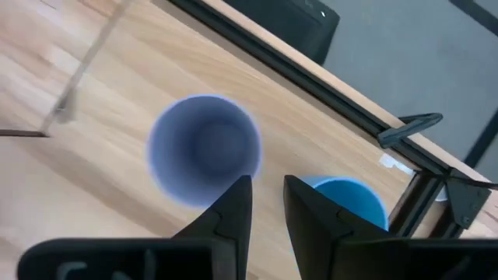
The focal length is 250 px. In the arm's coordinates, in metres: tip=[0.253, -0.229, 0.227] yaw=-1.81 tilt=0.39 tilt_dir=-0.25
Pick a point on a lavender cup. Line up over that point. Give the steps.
Lavender cup: pixel (203, 148)
Where the gripper would land: (255, 161)
Gap right in the picture: about -0.059 m
Gap up in the picture: about 0.015 m
Picture right, in the arm's axes = (cos(yaw), sin(yaw)) = (cos(-1.81), sin(-1.81)) = (-0.237, -0.972)
Picture up, in the arm's axes = (-sin(yaw), cos(yaw)) = (0.972, -0.237)
Move = gap right * picture right + gap up * picture up = -0.059 * (-0.237, -0.972) + 0.015 * (0.972, -0.237) = (0.029, 0.054) m
Target = tip + move = (0.253, -0.229) + (0.029, 0.054) = (0.282, -0.175) m
Distance to move = sqrt(0.029^2 + 0.054^2) = 0.061 m
Lined up to begin with (within 0.02 m)? 0.061 >= 0.02, so no
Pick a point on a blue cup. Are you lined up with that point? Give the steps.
Blue cup: pixel (354, 202)
Where the gripper would land: (255, 161)
Gap right in the picture: about 0.085 m
Gap up in the picture: about -0.031 m
Picture right, in the arm's axes = (cos(yaw), sin(yaw)) = (cos(-1.81), sin(-1.81)) = (-0.237, -0.972)
Picture up, in the arm's axes = (-sin(yaw), cos(yaw)) = (0.972, -0.237)
Move = gap right * picture right + gap up * picture up = 0.085 * (-0.237, -0.972) + (-0.031) * (0.972, -0.237) = (-0.050, -0.075) m
Target = tip + move = (0.253, -0.229) + (-0.050, -0.075) = (0.203, -0.304) m
Distance to move = sqrt((-0.050)^2 + (-0.075)^2) = 0.090 m
Lined up (within 0.02 m)? 0.090 >= 0.02, so no
